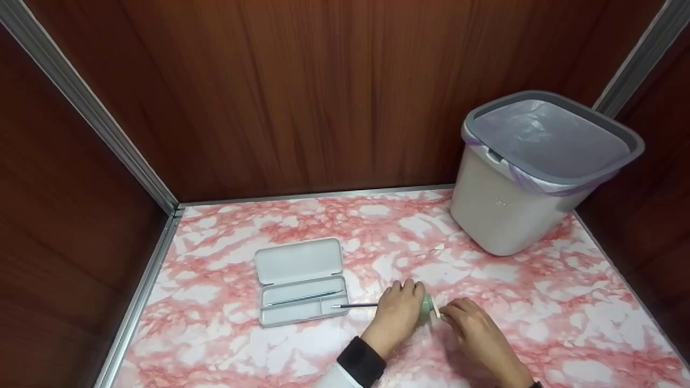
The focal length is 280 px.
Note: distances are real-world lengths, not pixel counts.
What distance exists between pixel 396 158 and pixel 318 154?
0.224m

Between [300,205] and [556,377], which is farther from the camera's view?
[300,205]

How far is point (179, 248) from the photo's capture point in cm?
77.2

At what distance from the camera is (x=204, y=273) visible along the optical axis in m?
0.714

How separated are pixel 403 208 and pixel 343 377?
0.480m

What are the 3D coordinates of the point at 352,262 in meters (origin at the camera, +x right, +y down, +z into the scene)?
(0.031, 0.165, 0.711)

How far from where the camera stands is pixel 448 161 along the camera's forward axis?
831 millimetres

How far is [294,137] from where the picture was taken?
0.745 meters

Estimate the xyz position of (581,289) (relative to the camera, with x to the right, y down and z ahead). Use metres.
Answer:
(0.540, 0.207, 0.632)

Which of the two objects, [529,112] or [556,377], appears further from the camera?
[529,112]

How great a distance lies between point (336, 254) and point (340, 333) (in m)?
0.168

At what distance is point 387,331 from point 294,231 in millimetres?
391

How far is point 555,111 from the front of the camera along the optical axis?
24.39 inches

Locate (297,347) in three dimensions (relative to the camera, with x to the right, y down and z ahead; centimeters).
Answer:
(-8.7, 31.4, 59.2)

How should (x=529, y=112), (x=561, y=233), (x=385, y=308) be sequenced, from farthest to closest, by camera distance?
(x=561, y=233), (x=529, y=112), (x=385, y=308)

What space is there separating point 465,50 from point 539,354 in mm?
629

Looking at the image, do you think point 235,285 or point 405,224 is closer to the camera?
point 235,285

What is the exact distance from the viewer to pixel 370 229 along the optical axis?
30.39 inches

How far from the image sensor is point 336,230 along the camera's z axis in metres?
0.776

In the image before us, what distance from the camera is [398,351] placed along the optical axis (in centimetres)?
57.7

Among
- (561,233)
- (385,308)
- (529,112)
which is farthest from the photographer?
(561,233)

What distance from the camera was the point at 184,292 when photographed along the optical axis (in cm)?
68.8

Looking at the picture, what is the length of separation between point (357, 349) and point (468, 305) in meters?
0.214
